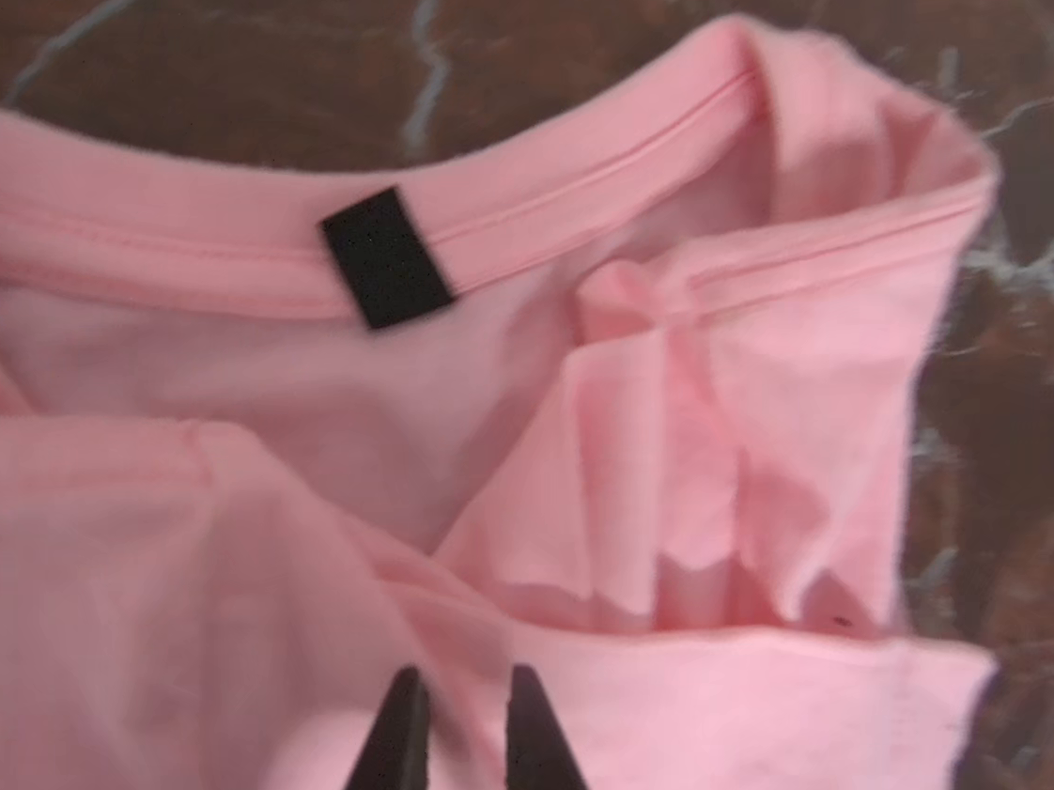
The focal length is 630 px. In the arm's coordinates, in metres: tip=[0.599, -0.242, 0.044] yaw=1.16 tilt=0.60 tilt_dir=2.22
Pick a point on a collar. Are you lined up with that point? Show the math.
Collar: at (171, 213)
Where the gripper would land if lowered vertically: (454, 701)
Offset right in the image ~ -0.042 m
Offset up in the image ~ 0.071 m
Image right, in the arm's axes = (cos(yaw), sin(yaw)) = (cos(1.16), sin(1.16)) = (0.399, 0.917)
Image up, in the arm's axes = (-sin(yaw), cos(yaw)) = (-0.917, 0.399)
Move = offset right * image right + offset up * image up = -0.042 * (0.399, 0.917) + 0.071 * (-0.917, 0.399) = (-0.082, -0.010) m
New position = tip + move = (0.599, -0.242) + (-0.082, -0.010) = (0.517, -0.252) m
Distance to move = sqrt((-0.082)**2 + (-0.010)**2) = 0.083 m
Lined up (within 0.02 m)? 0.083 >= 0.02, so no
